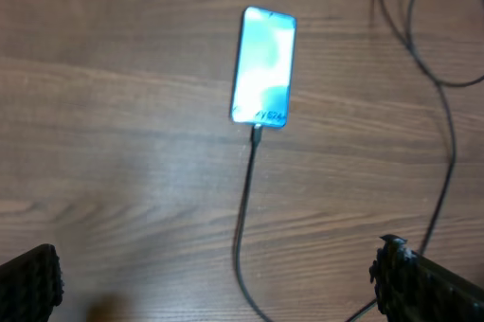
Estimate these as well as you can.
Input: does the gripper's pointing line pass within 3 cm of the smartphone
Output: no
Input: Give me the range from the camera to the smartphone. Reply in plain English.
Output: I'd say 40.8 cm.
